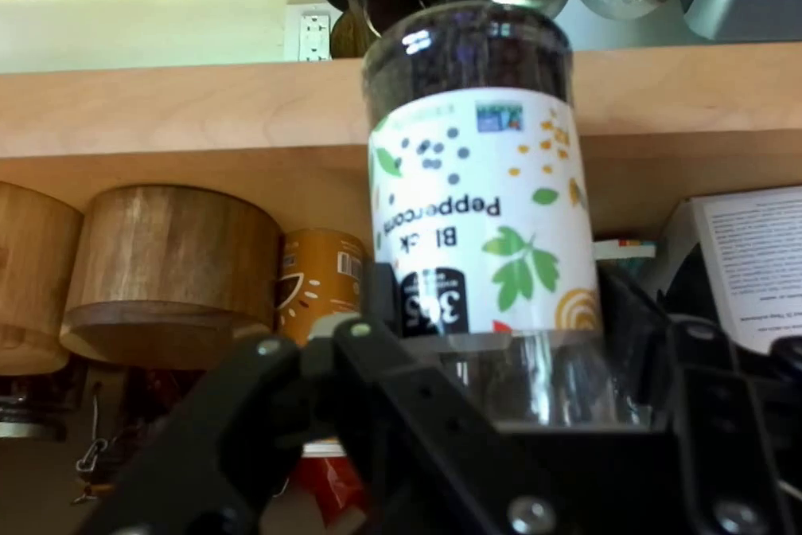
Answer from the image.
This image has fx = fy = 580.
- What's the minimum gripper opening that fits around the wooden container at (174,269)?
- 0.087 meters
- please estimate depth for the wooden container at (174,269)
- 0.248 meters
